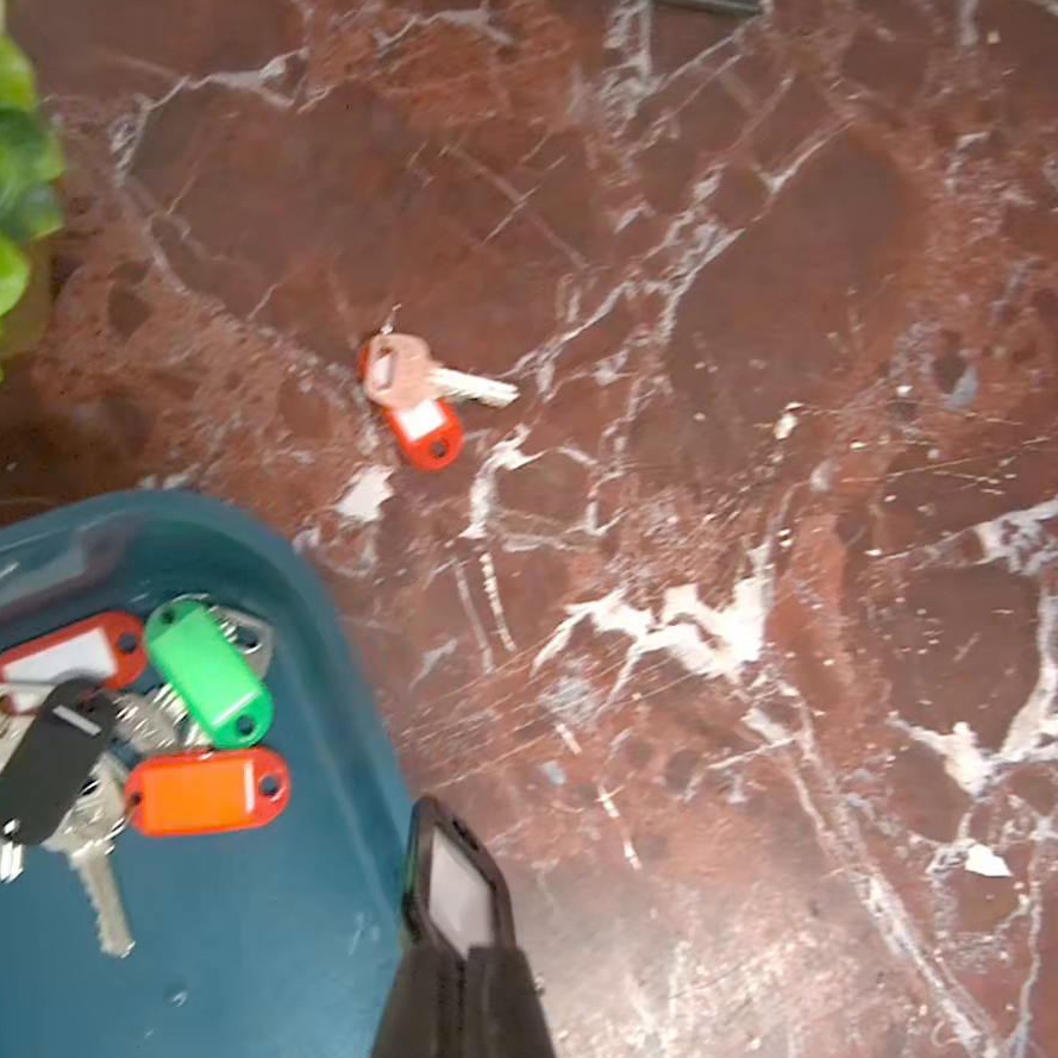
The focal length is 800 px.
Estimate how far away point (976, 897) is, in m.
0.279
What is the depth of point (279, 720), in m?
0.252
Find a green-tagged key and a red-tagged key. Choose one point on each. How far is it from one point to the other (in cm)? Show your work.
Green-tagged key: pixel (210, 676), depth: about 24.7 cm
Red-tagged key: pixel (218, 790), depth: about 24.4 cm
Gap across the image: about 3.2 cm
Depth gap = 24.7 - 24.4 = 0.3 cm
Total distance = sqrt(gap across the image^2 + depth gap^2) = sqrt(3.2^2 + 0.3^2) = 3.2 cm
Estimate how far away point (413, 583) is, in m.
0.269
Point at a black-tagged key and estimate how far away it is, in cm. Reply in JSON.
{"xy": [43, 781], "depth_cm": 23.7}
